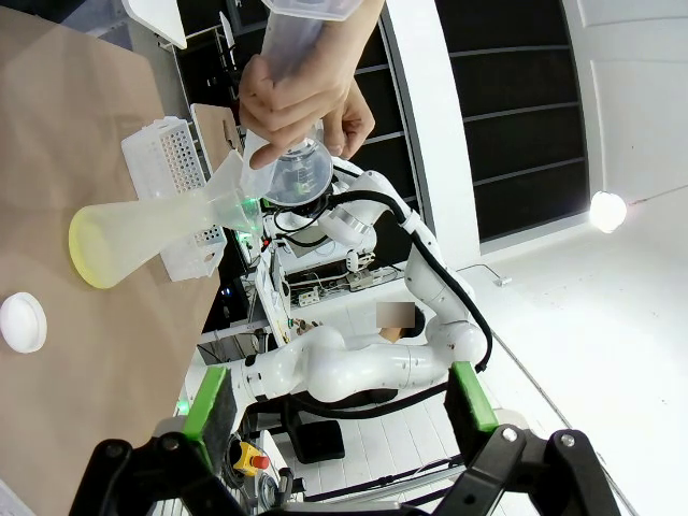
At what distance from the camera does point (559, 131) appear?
around 4.36 m
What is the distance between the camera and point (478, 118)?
around 4.16 m
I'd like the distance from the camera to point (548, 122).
around 4.28 m
